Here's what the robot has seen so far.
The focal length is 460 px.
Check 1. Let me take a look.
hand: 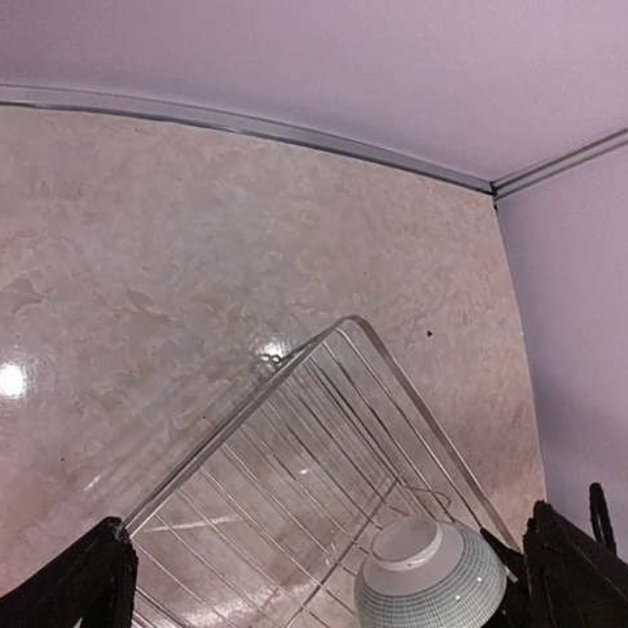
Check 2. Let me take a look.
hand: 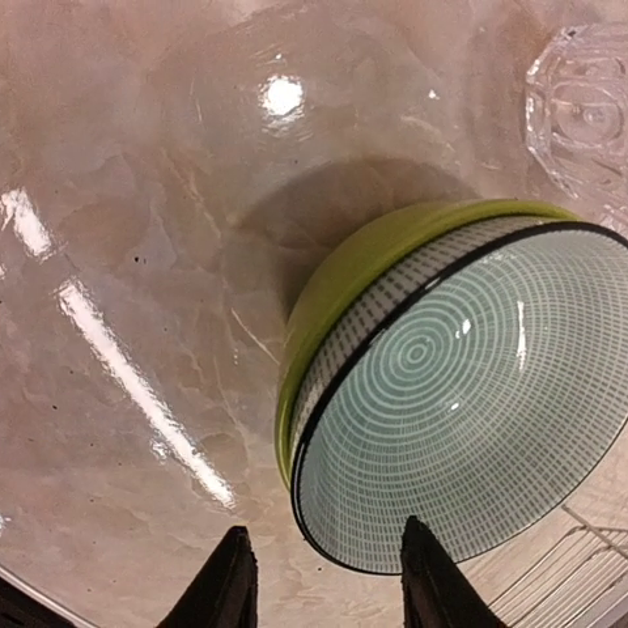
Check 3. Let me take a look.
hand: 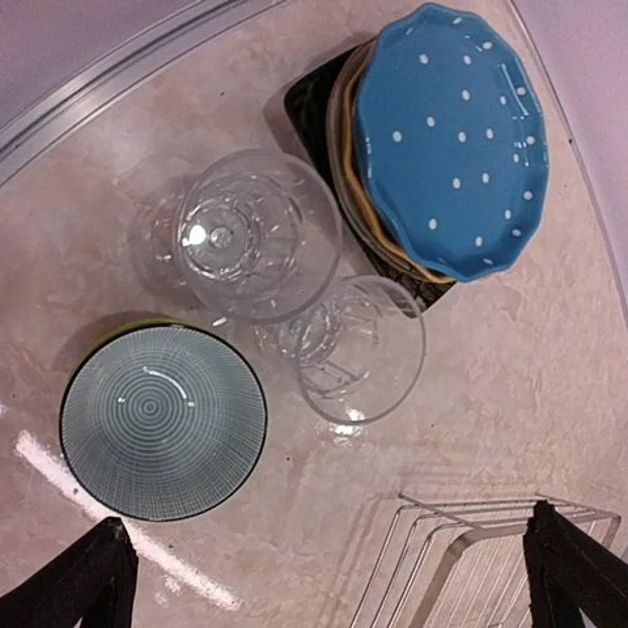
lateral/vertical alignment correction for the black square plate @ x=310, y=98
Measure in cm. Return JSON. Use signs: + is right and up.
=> {"right_cm": -1, "up_cm": 9}
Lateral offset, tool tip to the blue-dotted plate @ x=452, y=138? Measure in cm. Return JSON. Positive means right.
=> {"right_cm": 9}
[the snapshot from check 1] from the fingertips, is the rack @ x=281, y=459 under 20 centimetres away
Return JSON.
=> {"result": false}
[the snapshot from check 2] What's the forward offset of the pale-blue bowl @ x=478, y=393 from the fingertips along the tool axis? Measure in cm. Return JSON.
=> {"result_cm": 7}
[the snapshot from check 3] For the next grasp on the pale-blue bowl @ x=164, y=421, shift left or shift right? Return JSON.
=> {"result": "left"}
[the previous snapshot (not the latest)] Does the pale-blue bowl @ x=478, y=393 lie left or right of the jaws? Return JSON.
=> {"result": "right"}
